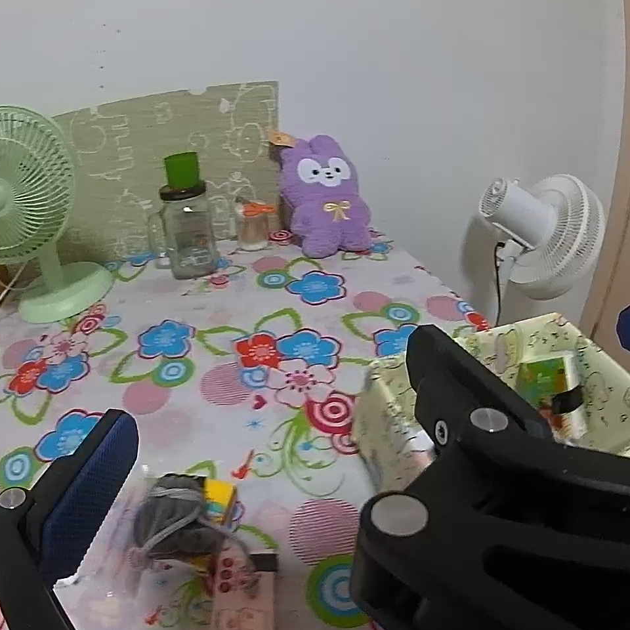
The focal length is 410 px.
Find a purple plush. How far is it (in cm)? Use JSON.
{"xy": [318, 176], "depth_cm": 64.9}
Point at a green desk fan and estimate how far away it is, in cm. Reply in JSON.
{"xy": [4, 170], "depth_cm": 37.6}
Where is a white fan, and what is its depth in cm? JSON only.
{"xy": [551, 221], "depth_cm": 72.1}
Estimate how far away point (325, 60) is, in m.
0.645
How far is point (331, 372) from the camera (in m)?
0.421
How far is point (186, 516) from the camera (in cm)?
22.1
